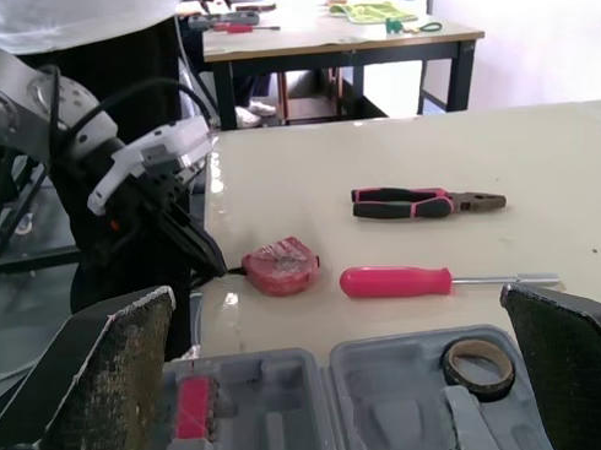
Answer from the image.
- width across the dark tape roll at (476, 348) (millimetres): 42
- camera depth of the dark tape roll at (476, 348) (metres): 0.303
